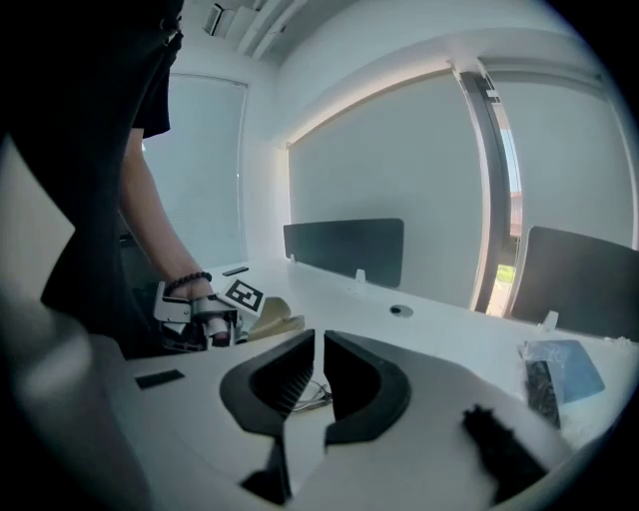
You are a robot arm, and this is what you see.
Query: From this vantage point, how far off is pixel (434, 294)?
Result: approximately 54.7cm
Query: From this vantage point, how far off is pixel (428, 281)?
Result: approximately 56.2cm
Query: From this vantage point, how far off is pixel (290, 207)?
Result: approximately 125.0cm
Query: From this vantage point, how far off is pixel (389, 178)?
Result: approximately 60.9cm
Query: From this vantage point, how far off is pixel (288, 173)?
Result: approximately 120.8cm
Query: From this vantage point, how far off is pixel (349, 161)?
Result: approximately 74.4cm
